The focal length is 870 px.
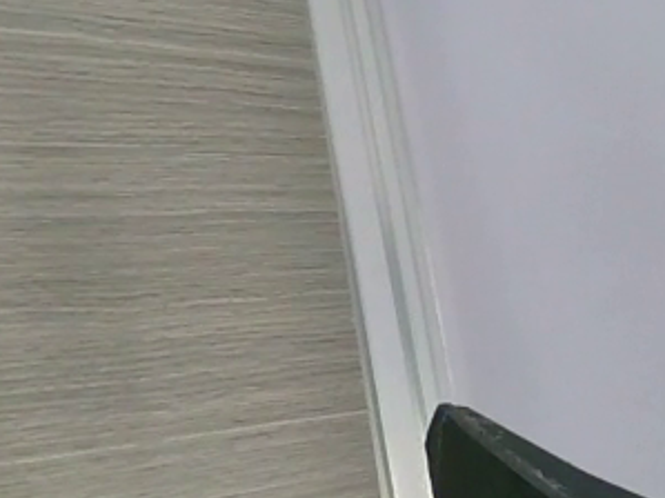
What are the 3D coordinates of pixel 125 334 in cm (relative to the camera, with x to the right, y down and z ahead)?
(-8.5, 3.5, 35.1)

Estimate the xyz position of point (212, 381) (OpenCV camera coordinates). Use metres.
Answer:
(-0.052, 0.057, 0.370)

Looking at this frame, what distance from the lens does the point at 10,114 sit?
13.57 inches

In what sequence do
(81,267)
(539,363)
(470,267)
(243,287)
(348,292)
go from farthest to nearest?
(470,267)
(539,363)
(348,292)
(243,287)
(81,267)

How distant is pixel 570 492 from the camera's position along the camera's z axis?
104 millimetres

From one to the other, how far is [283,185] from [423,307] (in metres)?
0.117

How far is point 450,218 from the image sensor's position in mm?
511

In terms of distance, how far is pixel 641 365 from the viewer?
0.423 metres

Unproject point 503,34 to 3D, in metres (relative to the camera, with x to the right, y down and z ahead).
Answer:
(0.087, -0.111, 0.481)

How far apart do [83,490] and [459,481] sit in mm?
229

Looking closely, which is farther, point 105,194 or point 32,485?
point 105,194

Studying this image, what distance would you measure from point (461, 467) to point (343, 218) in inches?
12.77

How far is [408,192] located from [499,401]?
125mm

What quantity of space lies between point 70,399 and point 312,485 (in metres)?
0.119

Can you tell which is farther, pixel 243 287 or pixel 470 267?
pixel 470 267

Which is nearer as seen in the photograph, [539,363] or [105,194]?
[105,194]

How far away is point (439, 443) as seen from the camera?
0.146 m

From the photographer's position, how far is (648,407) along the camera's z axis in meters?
0.421

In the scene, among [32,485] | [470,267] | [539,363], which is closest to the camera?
[32,485]

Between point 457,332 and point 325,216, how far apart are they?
0.119 m

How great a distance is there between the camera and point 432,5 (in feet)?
1.706

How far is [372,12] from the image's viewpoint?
1.715 ft

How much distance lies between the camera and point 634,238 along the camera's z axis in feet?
1.394
